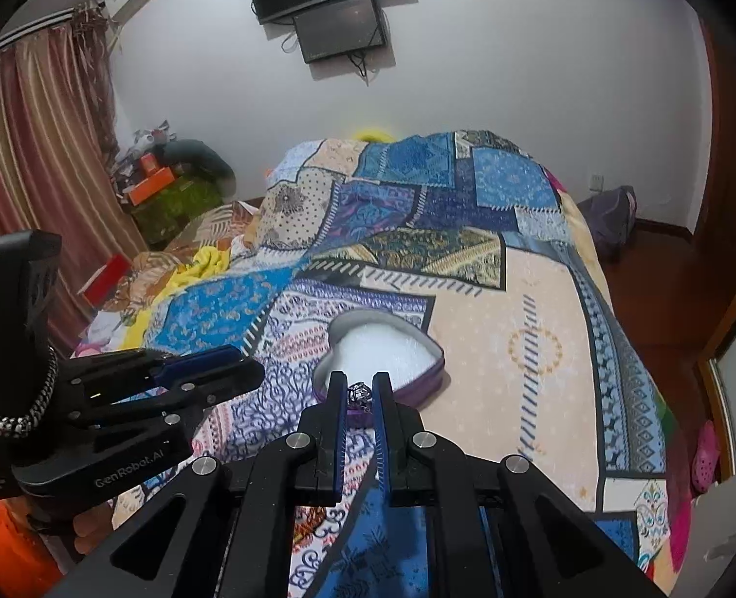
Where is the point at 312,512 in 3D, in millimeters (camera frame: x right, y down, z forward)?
(-34, 136, 154)

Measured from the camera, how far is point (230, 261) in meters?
0.723

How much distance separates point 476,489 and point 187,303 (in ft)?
1.382

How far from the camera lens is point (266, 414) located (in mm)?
220

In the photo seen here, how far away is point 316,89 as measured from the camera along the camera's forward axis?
1218 mm

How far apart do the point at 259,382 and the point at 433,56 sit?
4.813 ft

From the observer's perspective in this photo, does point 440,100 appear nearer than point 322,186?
No

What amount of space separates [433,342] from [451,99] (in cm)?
136.8

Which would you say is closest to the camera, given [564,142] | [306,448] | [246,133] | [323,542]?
[306,448]

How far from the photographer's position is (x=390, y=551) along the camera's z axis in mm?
122

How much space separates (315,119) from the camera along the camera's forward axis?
1336mm

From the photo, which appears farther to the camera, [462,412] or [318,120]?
[318,120]

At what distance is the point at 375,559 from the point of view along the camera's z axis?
0.119 m

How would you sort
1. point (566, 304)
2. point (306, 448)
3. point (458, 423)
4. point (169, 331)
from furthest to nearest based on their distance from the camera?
point (169, 331) → point (566, 304) → point (458, 423) → point (306, 448)

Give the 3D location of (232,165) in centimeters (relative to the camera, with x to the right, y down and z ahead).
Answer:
(-82.6, -83.4, 159.6)

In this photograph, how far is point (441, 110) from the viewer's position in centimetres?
118.6

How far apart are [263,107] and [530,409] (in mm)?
1722

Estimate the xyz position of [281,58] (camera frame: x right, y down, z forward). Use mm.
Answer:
(-414, -1220, 1109)

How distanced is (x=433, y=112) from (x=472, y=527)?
151.4 cm

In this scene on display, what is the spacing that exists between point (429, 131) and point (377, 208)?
97.5 centimetres

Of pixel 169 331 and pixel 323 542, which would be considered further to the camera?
pixel 169 331

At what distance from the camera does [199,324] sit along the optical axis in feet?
1.127

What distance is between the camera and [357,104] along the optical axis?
1251mm
